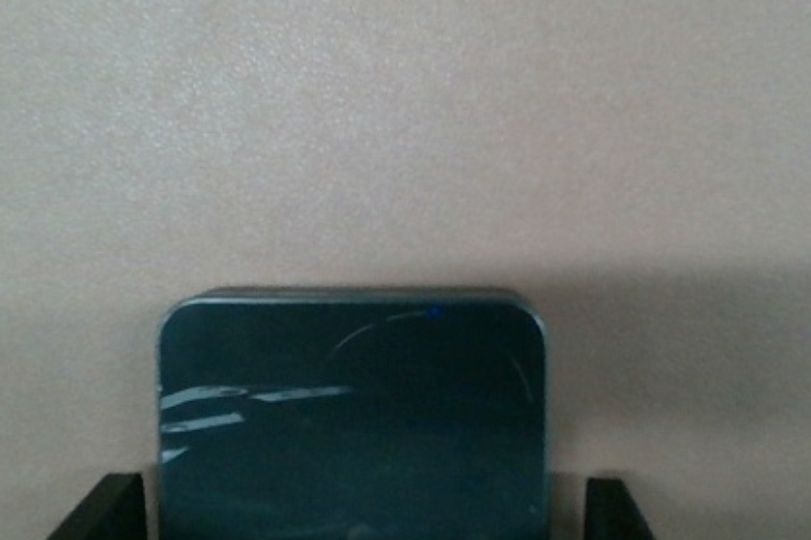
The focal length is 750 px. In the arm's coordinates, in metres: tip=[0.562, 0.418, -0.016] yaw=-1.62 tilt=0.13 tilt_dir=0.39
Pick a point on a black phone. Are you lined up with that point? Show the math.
Black phone: pixel (351, 473)
Going straight down, the gripper lands at: (371, 496)
Error right in the picture ≈ -0.001 m
Error up in the picture ≈ 0.013 m
Picture right, in the arm's axes = (cos(yaw), sin(yaw)) = (cos(-1.62), sin(-1.62)) = (-0.049, -0.999)
Picture up, in the arm's axes = (-sin(yaw), cos(yaw)) = (0.999, -0.049)
Move = error right × picture right + error up × picture up = -0.001 × (-0.049, -0.999) + 0.013 × (0.999, -0.049) = (0.013, 0.000) m
New position = tip + move = (0.562, 0.418) + (0.013, 0.000) = (0.575, 0.418) m
Distance to move = √(0.013² + 0.000²) = 0.013 m
Lined up (within 0.02 m)? 0.013 < 0.02, so yes
